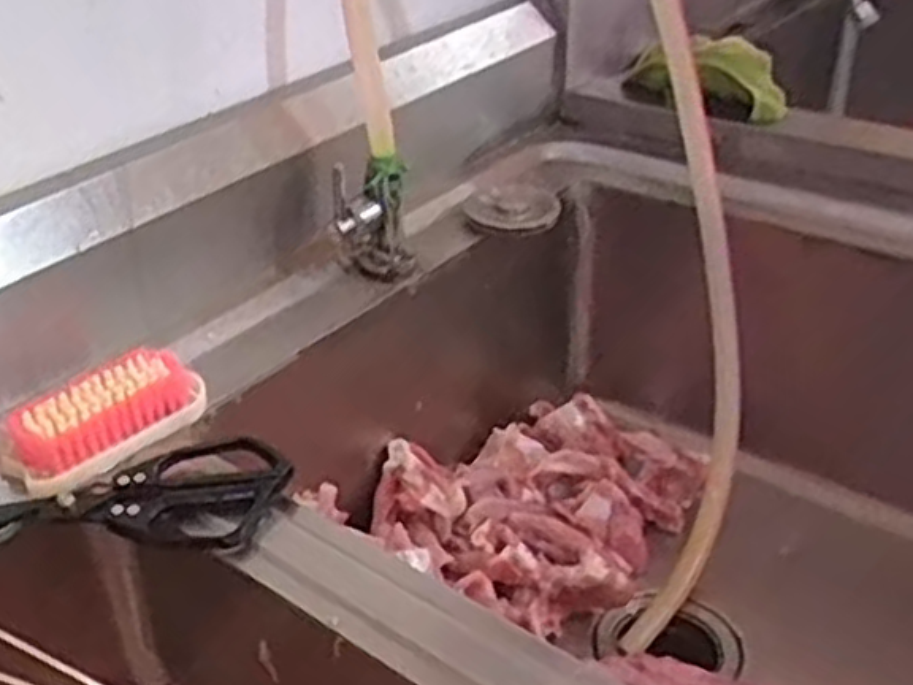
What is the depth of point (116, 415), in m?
0.669
